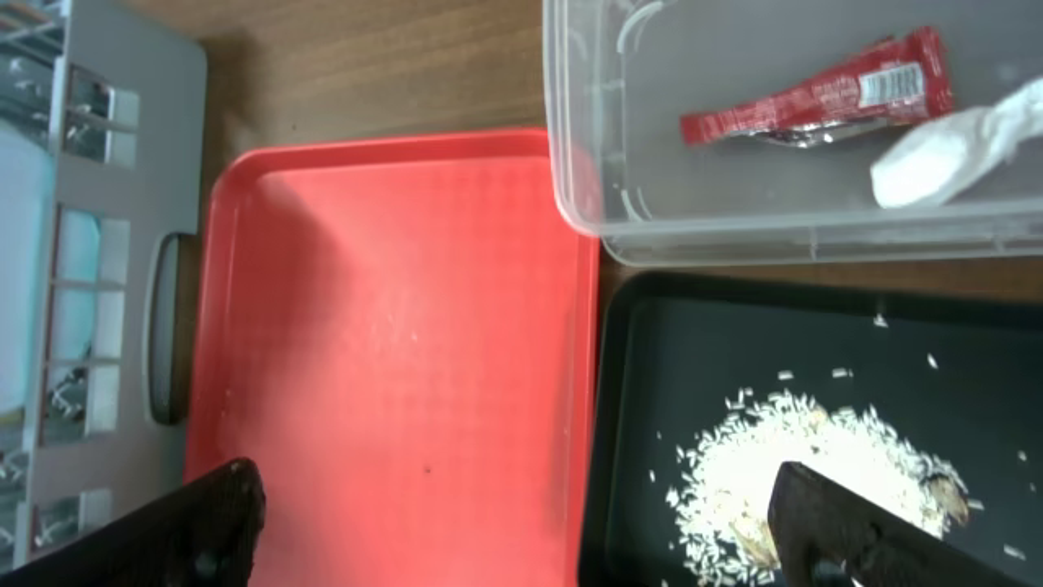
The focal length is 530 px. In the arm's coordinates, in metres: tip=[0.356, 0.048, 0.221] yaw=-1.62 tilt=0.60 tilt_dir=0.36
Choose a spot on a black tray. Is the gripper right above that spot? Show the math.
Black tray: pixel (704, 335)
Spot straight below the gripper: (618, 396)
Error right in the picture ~ 0.049 m
Error up in the picture ~ 0.035 m
Picture right, in the arm's axes = (cos(yaw), sin(yaw)) = (cos(-1.62), sin(-1.62)) = (-0.049, -0.999)
Picture up, in the arm's axes = (-sin(yaw), cos(yaw)) = (0.999, -0.049)
Move = error right * picture right + error up * picture up = 0.049 * (-0.049, -0.999) + 0.035 * (0.999, -0.049) = (0.033, -0.051) m
Target = tip + move = (0.356, 0.048) + (0.033, -0.051) = (0.389, -0.003) m
Length of the move = sqrt(0.033**2 + (-0.051)**2) = 0.061 m
Lined up (within 0.02 m)? 0.061 >= 0.02, so no
